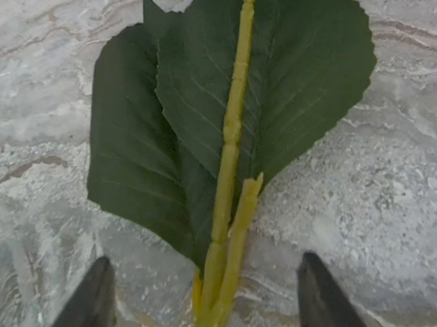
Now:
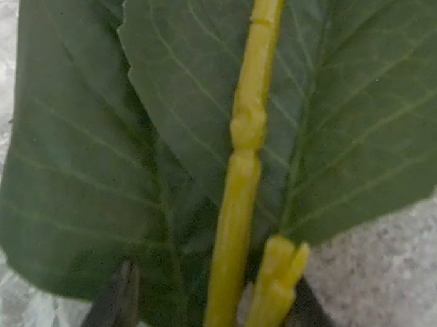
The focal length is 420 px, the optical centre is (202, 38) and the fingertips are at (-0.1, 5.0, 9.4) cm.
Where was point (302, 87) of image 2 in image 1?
[254, 113]
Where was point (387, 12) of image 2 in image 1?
[291, 72]
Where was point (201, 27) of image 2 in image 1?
[199, 87]
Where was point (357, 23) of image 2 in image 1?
[278, 78]
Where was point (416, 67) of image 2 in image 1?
[304, 94]
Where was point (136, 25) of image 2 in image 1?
[164, 87]
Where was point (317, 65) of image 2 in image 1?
[260, 102]
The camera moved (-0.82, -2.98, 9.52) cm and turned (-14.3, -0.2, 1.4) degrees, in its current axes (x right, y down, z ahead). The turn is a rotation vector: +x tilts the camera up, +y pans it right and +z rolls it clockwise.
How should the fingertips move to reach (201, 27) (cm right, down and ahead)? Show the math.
Same point in image 1: (199, 87)
Lens distortion: small, but non-square pixels can throw off triangulation
Depth by eye ≈ 9.4 cm
Right of the camera = (x - centre x) × depth / focal length = (201 - 202) × 9.4 / 420 = 0.0 cm
Down from the camera = (y - centre y) × depth / focal length = (27 - 38) × 9.4 / 420 = -0.2 cm
From the fingertips = (right, down, depth) - fingertips = (0.0, -0.2, 9.4) - (-0.1, 5.0, 9.4) = (0.1, -5.2, 0.0) cm
Is that point where the fingertips would close? no
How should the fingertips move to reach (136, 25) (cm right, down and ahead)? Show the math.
Same point in image 1: (164, 87)
Lens distortion: small, but non-square pixels can throw off triangulation
Depth by eye ≈ 9.5 cm
Right of the camera = (x - centre x) × depth / focal length = (136 - 202) × 9.5 / 420 = -1.5 cm
Down from the camera = (y - centre y) × depth / focal length = (25 - 38) × 9.5 / 420 = -0.3 cm
From the fingertips = (right, down, depth) - fingertips = (-1.5, -0.3, 9.5) - (-0.1, 5.0, 9.4) = (-1.4, -5.3, 0.1) cm
Is that point where the fingertips would close? no
